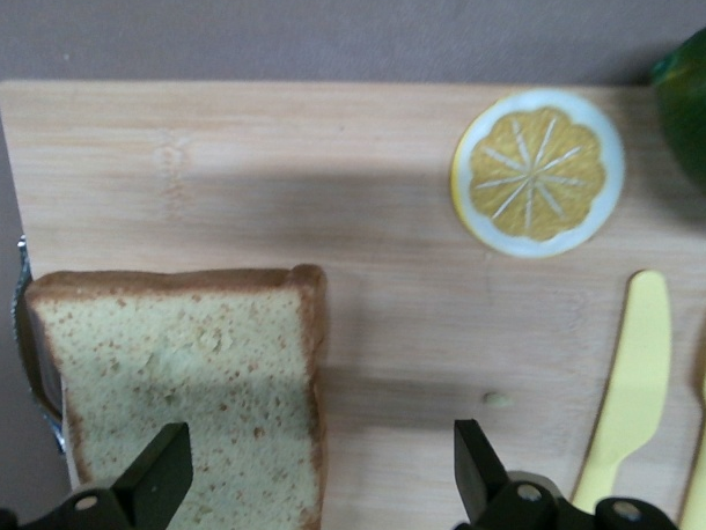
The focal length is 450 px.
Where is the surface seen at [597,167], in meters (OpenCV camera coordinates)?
(0.084, -0.033, 0.152)

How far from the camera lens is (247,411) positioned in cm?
17.9

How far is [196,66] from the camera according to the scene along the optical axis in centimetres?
17.1

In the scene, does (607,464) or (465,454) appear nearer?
(465,454)

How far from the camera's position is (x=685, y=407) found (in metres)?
0.17

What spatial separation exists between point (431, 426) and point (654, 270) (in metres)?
0.11

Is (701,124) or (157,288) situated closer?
(701,124)

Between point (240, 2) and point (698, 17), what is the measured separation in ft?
0.52

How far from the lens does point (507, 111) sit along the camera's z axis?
150 millimetres

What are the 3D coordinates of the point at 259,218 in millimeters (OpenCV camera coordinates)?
(-36, -18, 173)

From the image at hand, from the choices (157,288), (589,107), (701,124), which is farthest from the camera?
(157,288)

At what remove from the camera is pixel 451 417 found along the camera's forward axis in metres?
0.19

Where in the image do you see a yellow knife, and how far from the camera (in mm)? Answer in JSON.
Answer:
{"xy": [626, 378], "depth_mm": 173}

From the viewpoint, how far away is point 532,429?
0.19 metres

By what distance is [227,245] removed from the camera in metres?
0.18

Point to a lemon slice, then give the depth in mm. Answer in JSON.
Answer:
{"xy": [537, 173], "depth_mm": 154}

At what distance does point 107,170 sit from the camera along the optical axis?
17.4 cm

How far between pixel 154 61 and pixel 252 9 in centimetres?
4.4

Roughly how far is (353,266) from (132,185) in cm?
9.3
